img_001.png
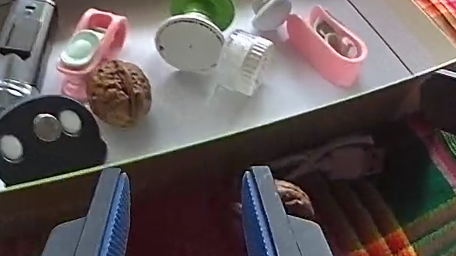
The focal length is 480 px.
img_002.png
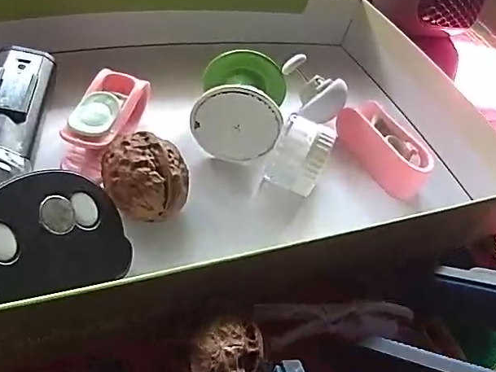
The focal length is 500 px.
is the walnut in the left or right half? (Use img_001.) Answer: left
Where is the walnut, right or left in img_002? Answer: left
